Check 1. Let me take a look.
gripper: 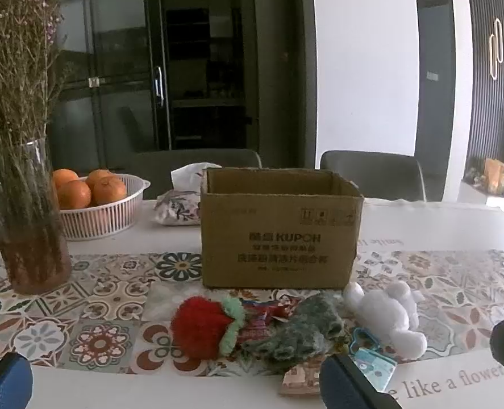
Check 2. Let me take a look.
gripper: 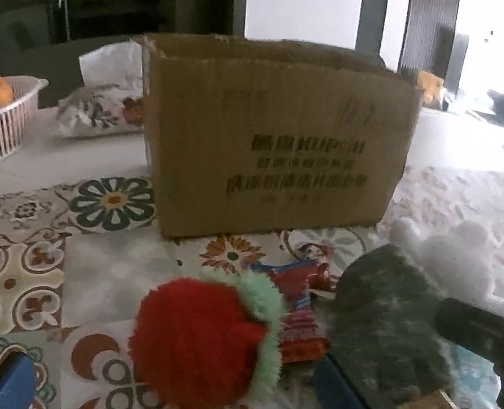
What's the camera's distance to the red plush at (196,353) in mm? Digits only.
157
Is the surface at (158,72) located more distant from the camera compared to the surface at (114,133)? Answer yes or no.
No.
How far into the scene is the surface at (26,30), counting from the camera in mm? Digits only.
1110
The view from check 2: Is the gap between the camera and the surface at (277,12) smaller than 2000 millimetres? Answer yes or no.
Yes.
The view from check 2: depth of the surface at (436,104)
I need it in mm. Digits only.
2567
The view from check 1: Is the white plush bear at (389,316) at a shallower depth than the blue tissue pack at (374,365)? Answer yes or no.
No.
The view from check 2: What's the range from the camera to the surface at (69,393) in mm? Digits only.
164
